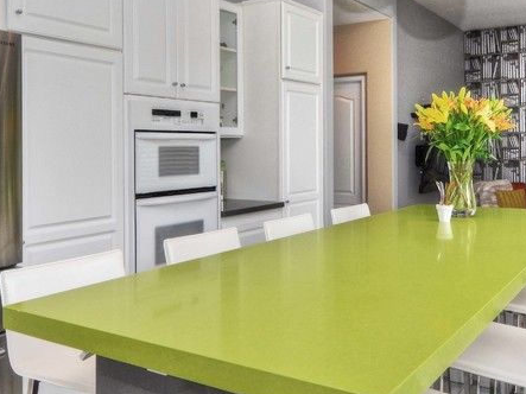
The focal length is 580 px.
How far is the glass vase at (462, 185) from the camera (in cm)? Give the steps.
Endpoints: (460, 160), (460, 215)
True size ≈ 26.4 cm
Apparent size = 215 - 160 = 55 px
Depth = focal length × true size / apparent size = 580 × 26.4 / 55 = 278.4 cm
